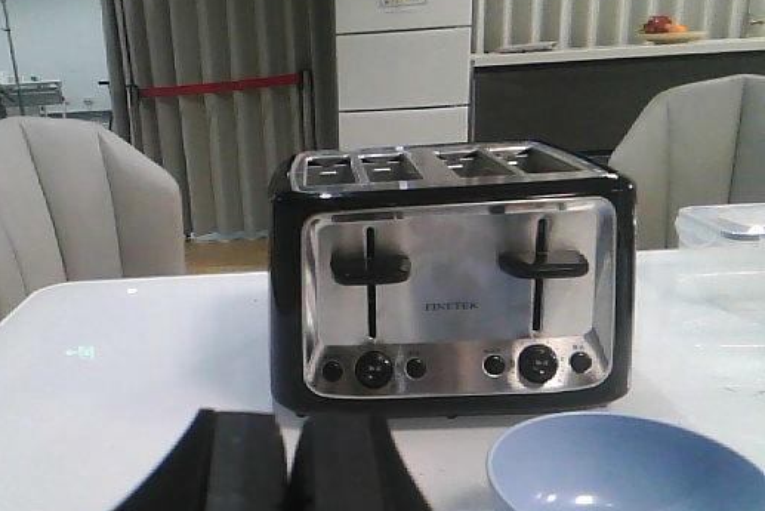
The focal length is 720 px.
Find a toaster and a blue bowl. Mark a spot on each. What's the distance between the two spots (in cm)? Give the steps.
Toaster: pixel (455, 282), depth ≈ 50.5 cm
Blue bowl: pixel (628, 502), depth ≈ 41.3 cm
Difference in the image plane ≈ 14.8 cm
Depth difference = 50.5 - 41.3 = 9.2 cm
Total distance = sqrt(difference in the image plane^2 + depth difference^2) = sqrt(14.8^2 + 9.2^2) = 17.4 cm
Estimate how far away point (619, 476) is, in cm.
41.8
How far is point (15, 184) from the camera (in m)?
1.528
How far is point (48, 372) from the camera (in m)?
0.675
